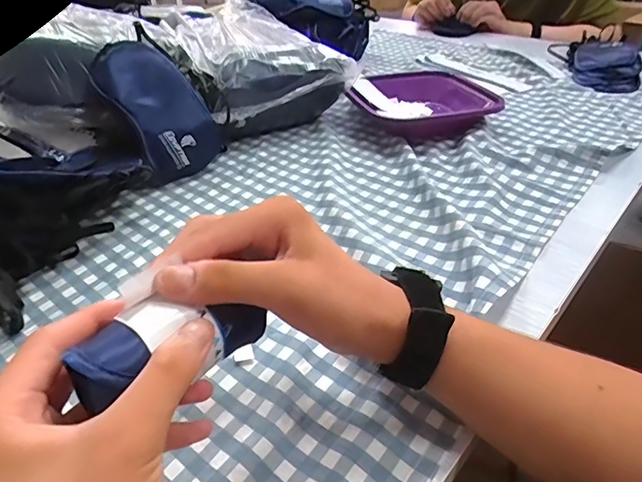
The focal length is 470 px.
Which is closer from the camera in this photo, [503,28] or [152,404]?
[152,404]

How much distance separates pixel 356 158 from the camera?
1.918 feet

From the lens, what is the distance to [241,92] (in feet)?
1.91

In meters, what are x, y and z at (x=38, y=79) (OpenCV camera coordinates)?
(-0.308, -0.176, 0.517)

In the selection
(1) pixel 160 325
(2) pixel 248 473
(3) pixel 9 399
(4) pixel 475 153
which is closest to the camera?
(3) pixel 9 399

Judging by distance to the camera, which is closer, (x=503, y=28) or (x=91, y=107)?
(x=91, y=107)

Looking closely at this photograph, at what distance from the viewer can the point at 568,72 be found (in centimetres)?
79.4

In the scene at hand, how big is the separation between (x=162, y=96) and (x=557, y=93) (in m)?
0.58

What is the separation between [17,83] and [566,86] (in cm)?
76.0

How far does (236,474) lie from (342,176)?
1.144ft

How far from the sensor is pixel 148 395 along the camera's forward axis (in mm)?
184

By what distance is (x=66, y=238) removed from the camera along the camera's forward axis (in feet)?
1.48

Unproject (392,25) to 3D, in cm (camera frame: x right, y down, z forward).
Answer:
(17.0, -51.3, 113.3)

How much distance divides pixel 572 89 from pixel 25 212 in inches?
30.14

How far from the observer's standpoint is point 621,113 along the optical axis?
664mm

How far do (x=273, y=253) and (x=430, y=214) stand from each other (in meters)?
0.26

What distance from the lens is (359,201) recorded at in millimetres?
500

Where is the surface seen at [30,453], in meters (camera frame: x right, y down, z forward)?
(-0.105, 0.077, 0.172)

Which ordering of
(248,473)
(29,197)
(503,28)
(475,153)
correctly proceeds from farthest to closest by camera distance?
(503,28) → (475,153) → (29,197) → (248,473)

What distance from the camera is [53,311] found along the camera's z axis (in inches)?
15.40

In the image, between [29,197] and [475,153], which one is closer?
[29,197]

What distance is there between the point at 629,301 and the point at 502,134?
20.61 inches

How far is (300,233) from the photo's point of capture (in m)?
0.24
